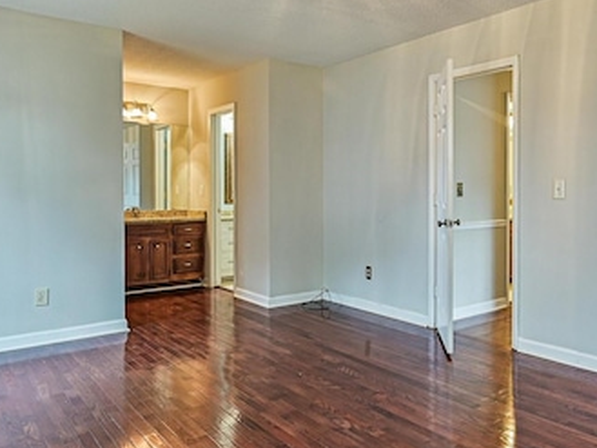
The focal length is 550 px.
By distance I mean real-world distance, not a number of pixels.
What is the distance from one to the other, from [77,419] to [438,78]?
10.5ft

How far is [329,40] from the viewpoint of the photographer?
459 cm

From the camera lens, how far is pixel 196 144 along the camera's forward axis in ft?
22.5

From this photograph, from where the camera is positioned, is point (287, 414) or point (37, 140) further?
point (37, 140)

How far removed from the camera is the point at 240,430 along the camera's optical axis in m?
2.71

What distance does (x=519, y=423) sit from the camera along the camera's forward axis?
254 cm

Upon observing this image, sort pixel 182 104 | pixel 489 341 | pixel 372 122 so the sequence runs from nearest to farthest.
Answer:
pixel 489 341 < pixel 372 122 < pixel 182 104

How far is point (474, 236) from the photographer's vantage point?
4645 millimetres

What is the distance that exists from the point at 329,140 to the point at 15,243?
9.03 feet

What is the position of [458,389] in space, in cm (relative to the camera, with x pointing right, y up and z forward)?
(92, -94, 305)

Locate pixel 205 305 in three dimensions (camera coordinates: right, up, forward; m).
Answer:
(-0.84, -0.79, 5.70)

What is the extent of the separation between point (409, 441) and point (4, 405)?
7.11ft

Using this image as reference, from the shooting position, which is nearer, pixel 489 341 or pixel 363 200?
pixel 489 341

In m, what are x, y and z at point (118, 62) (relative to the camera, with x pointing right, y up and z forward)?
(-1.36, 1.28, 4.62)

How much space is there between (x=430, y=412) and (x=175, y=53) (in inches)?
156

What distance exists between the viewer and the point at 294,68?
542 centimetres

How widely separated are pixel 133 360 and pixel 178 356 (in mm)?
283

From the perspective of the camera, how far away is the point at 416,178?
455cm

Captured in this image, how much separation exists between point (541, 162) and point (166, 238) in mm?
4343

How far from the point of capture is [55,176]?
448cm

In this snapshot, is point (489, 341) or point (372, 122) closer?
point (489, 341)

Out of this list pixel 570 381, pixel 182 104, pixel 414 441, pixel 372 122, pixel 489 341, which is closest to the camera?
pixel 414 441

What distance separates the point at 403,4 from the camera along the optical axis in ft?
11.7
